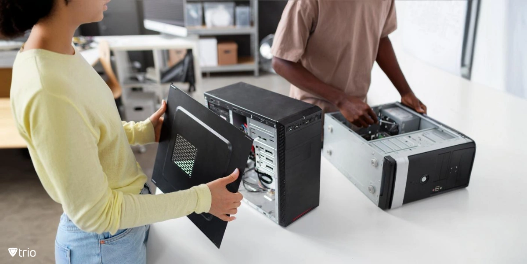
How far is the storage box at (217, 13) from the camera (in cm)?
428.9
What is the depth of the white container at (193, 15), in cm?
429.3
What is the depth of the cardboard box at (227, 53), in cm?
449.6
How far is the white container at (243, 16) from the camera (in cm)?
434.4
